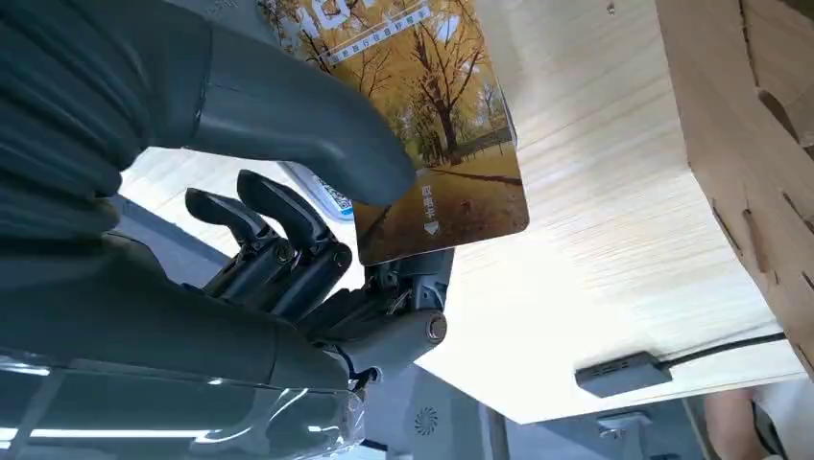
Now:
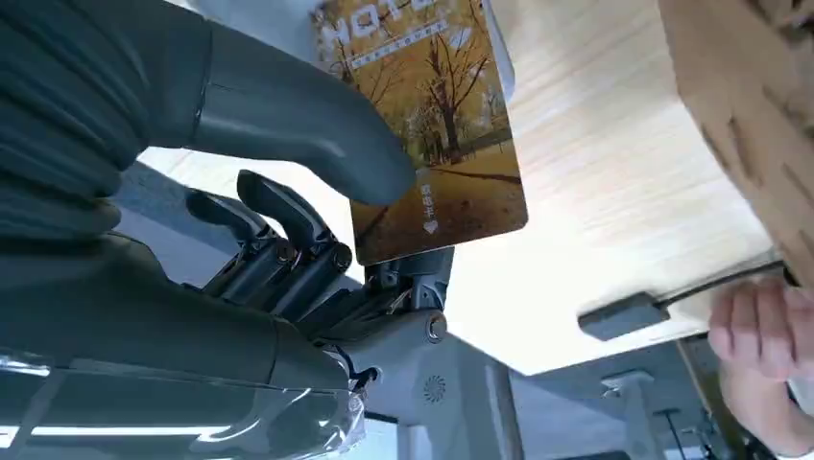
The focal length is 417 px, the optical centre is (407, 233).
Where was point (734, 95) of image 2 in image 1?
[749, 188]
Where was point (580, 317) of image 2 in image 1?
[577, 372]
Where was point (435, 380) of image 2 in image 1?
[427, 413]
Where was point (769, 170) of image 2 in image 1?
[786, 271]
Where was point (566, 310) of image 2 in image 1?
[563, 364]
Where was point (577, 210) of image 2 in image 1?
[578, 269]
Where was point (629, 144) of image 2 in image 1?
[635, 209]
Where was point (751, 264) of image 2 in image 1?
[758, 332]
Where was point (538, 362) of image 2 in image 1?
[532, 412]
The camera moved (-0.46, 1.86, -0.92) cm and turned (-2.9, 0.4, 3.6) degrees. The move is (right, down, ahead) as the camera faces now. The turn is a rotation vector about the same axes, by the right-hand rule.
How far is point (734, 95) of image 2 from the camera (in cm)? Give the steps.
In image 1: (749, 188)
Lens distortion: small
With the camera's turn undone = (749, 188) rotated by (2.9, -0.4, -3.6) degrees = (743, 145)
Parallax in y = 145 - 95 = 50 px
Pixels from centre = 145 - 233 = -88 px
Depth = (focal length * move down - pixels from centre * move ahead) / parallax = (417 * 1.86 - (-88) * (-0.92)) / 50 = (775.62 - 80.96) / 50 = 694.66 / 50 = 13.9 cm
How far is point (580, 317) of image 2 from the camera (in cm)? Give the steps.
In image 1: (577, 372)
Lens distortion: small
With the camera's turn undone = (577, 372) rotated by (2.9, -0.4, -3.6) degrees = (579, 338)
Parallax in y = 338 - 317 = 21 px
Pixels from centre = 338 - 233 = 105 px
Depth = (focal length * move down - pixels from centre * move ahead) / parallax = (417 * 1.86 - 105 * (-0.92)) / 21 = (775.62 - (-96.6)) / 21 = 872.22 / 21 = 41.5 cm
